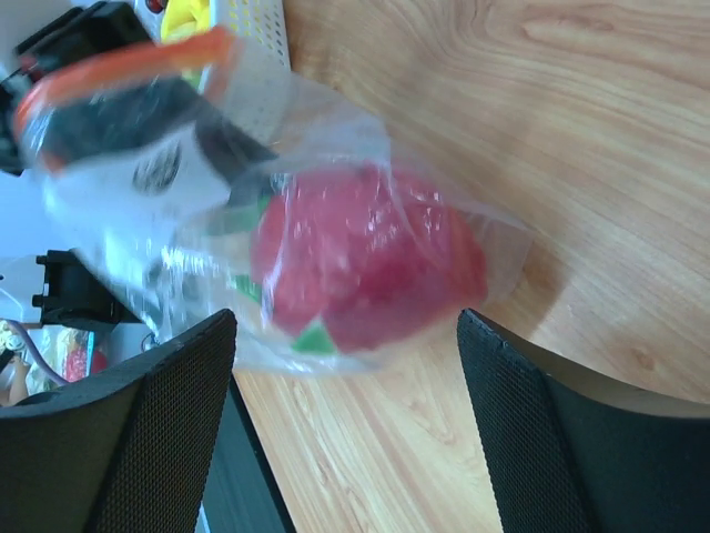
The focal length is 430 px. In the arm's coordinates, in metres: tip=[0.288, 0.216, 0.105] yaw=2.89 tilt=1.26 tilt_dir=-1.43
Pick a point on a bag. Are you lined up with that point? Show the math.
Bag: pixel (250, 193)
Going straight down, the gripper lands at: (496, 333)
Gap right in the picture ≈ -0.037 m
Gap up in the picture ≈ 0.053 m
Picture right, in the arm's axes = (cos(yaw), sin(yaw)) = (cos(2.89), sin(2.89)) = (-0.969, 0.249)
Picture up, in the arm's axes = (-sin(yaw), cos(yaw)) = (-0.249, -0.969)
Move = gap right × picture right + gap up × picture up = -0.037 × (-0.969, 0.249) + 0.053 × (-0.249, -0.969) = (0.023, -0.061) m
Goal = tip + move = (0.288, 0.216) + (0.023, -0.061) = (0.311, 0.155) m
Length of the move = √(0.023² + (-0.061)²) = 0.065 m
Lined up (within 0.02 m)? 0.065 ≥ 0.02, so no
